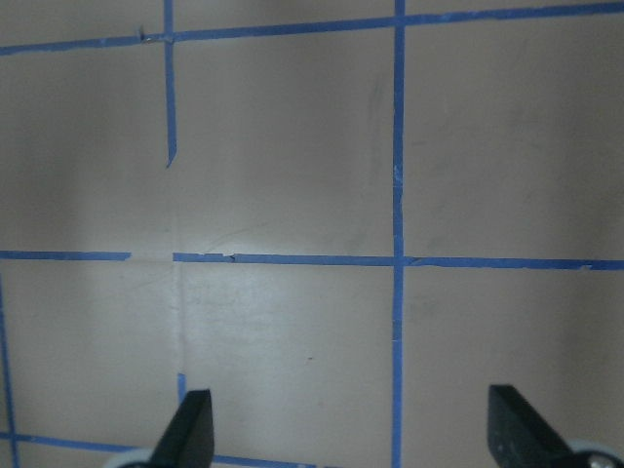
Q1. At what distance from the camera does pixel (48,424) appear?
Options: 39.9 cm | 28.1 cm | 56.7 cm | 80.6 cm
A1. 56.7 cm

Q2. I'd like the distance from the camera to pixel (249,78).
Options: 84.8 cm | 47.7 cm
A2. 47.7 cm

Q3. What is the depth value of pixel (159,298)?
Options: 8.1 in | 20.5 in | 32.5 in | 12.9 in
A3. 20.5 in

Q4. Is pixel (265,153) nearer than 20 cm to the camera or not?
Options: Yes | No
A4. No

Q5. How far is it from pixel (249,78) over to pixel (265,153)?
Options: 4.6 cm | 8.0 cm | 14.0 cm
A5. 8.0 cm

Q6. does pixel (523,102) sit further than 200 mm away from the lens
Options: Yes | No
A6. Yes

